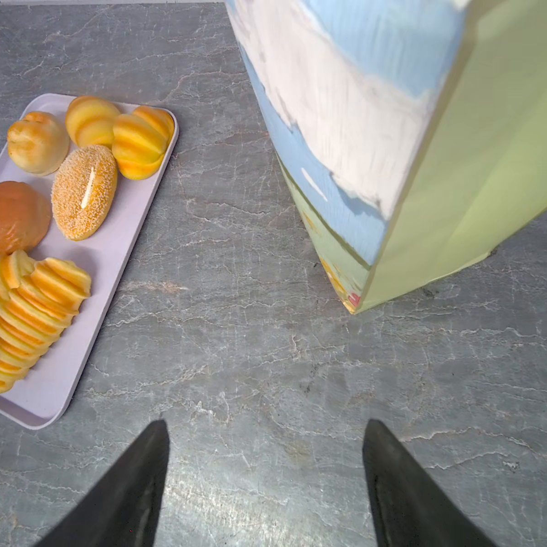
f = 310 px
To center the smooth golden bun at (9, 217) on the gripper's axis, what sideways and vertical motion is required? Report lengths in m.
0.299 left and 0.033 down

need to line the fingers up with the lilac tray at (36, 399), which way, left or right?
left

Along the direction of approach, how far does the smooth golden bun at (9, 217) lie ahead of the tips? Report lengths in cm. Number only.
29.0

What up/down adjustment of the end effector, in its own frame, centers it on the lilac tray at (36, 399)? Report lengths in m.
0.194 down

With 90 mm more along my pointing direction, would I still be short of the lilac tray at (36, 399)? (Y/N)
Y

